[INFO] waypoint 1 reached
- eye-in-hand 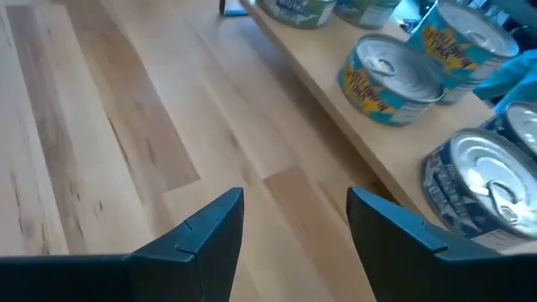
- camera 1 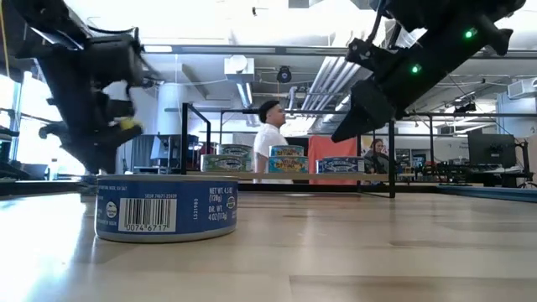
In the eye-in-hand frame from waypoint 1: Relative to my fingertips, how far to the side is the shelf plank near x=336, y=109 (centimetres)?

4.2 cm to the right

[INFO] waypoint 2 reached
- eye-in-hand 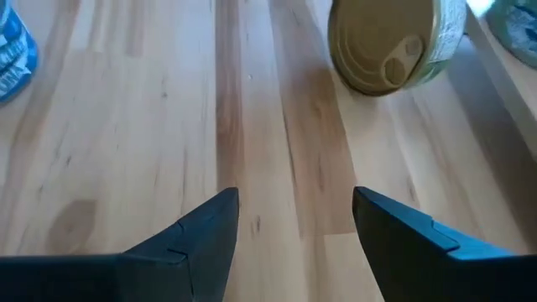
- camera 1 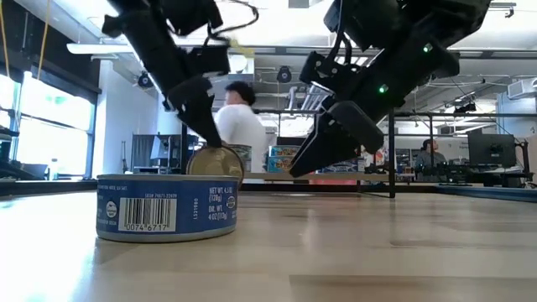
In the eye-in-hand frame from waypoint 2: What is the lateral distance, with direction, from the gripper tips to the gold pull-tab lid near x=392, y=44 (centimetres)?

6.2 cm to the right

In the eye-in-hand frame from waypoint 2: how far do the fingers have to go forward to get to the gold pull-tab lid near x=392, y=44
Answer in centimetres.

8.4 cm

